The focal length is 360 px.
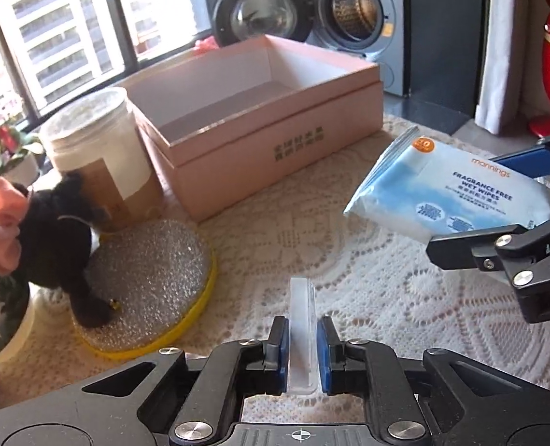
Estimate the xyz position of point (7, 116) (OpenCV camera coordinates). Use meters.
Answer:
(-1.275, -0.509, 1.302)

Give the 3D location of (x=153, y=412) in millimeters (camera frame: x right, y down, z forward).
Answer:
(-28, 42, 69)

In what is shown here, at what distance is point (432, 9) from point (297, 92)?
1.20 m

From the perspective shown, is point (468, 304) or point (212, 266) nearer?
point (468, 304)

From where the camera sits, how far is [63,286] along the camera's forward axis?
0.21 meters

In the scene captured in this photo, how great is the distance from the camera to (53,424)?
0.176 feet

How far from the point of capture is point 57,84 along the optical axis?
66.10 inches

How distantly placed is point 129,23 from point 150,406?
227.4 cm

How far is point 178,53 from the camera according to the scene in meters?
2.02

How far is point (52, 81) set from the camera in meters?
1.65

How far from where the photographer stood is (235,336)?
0.19 m

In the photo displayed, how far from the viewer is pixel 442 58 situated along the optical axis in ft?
3.82

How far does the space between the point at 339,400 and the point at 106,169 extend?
19.6 centimetres

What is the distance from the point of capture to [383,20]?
4.172 ft

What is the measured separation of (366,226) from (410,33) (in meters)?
1.32

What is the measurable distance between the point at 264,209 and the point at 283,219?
18 millimetres

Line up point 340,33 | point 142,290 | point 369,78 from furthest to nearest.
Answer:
point 340,33
point 369,78
point 142,290

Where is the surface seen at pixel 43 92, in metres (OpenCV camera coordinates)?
(-1.320, -0.742, 1.641)

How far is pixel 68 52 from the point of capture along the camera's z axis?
163.3cm

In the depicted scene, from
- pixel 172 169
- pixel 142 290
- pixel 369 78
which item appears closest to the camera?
pixel 142 290

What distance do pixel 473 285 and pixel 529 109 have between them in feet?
4.31

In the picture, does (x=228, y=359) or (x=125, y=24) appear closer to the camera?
(x=228, y=359)

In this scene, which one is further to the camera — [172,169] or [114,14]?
[114,14]
